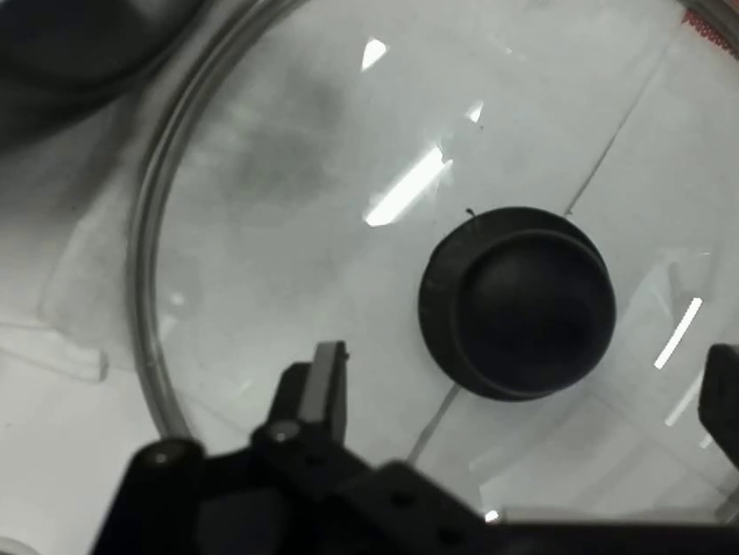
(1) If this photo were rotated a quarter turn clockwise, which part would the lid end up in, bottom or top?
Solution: bottom
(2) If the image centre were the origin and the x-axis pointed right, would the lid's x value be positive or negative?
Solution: positive
